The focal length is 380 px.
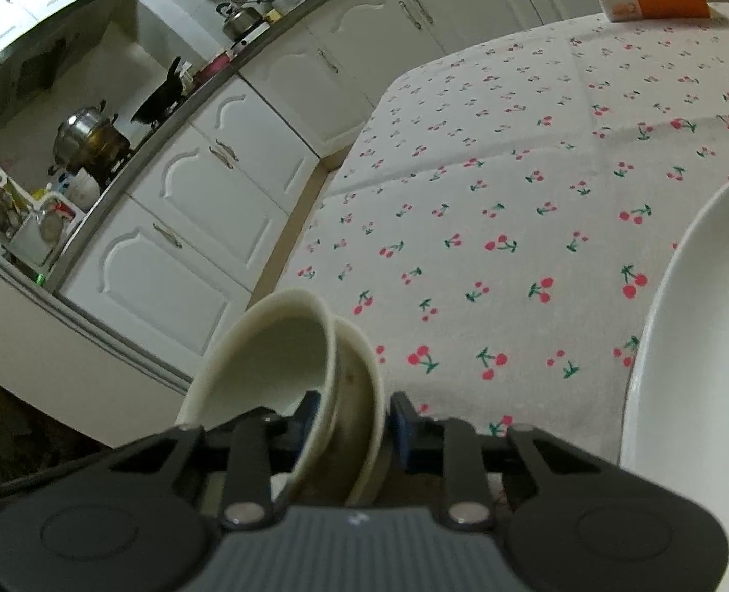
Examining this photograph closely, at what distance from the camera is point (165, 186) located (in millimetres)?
1092

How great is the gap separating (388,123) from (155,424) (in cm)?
83.5

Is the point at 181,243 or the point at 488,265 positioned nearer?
the point at 488,265

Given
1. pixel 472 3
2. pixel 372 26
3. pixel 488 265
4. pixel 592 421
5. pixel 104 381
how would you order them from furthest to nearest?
1. pixel 372 26
2. pixel 472 3
3. pixel 104 381
4. pixel 488 265
5. pixel 592 421

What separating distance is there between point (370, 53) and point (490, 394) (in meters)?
1.418

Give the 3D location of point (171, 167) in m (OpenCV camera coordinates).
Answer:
(-0.640, -0.436, 1.114)

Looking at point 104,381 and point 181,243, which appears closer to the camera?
point 104,381

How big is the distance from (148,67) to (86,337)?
1.527m

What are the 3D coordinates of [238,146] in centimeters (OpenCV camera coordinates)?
(-48.3, -58.0, 134.5)

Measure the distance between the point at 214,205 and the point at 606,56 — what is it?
1.249 metres

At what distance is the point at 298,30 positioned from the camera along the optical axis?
1.174 meters

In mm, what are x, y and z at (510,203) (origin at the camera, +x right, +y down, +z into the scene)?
(83, -53, 203)

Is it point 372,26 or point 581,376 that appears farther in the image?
point 372,26

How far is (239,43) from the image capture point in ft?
4.604

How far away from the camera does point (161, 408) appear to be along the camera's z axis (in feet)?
2.670

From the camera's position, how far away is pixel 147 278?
1.015 m

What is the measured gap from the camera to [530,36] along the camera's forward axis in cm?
31.9

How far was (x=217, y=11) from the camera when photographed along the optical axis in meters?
1.365

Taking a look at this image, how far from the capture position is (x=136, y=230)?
39.30 inches

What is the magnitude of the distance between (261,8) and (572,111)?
176.6cm

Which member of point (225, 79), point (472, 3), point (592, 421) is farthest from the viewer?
point (225, 79)

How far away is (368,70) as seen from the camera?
4.182ft

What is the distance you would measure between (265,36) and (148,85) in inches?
27.37
